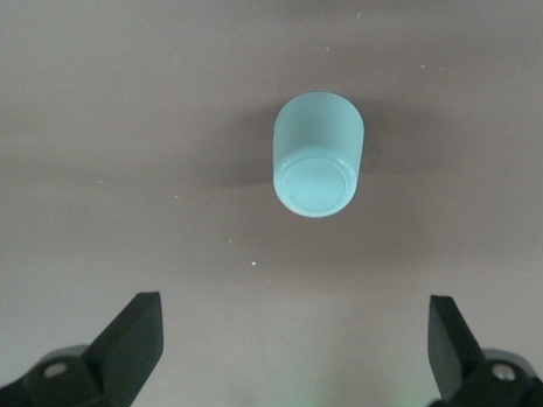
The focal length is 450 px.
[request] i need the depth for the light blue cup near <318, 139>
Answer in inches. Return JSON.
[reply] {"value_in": 12.0}
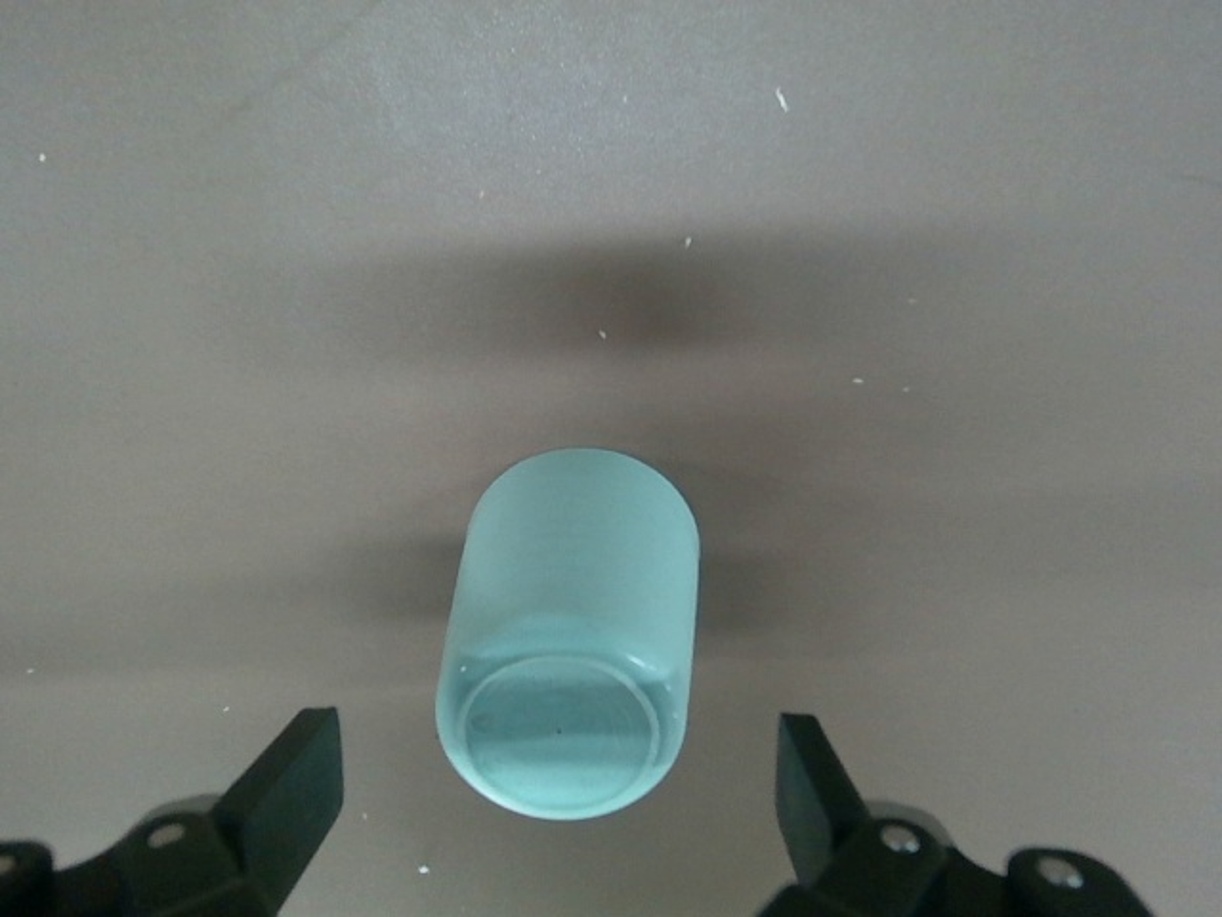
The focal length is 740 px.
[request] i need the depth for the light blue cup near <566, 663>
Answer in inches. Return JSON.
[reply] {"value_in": 6.1}
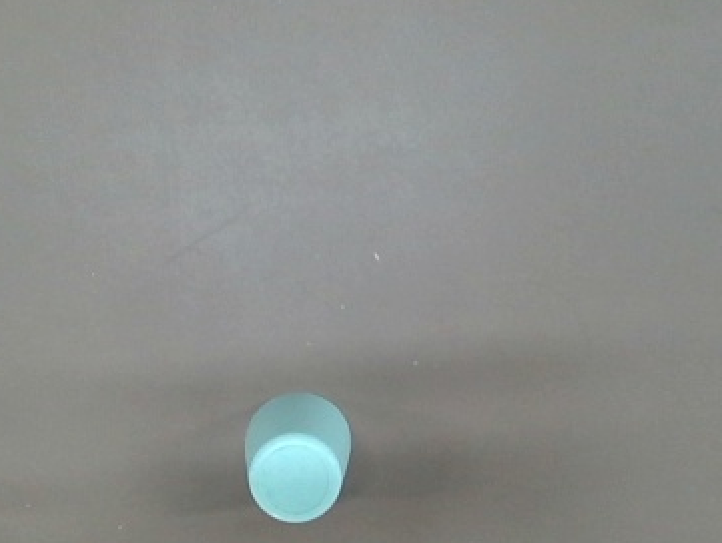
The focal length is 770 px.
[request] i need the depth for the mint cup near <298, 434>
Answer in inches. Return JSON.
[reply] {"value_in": 18.6}
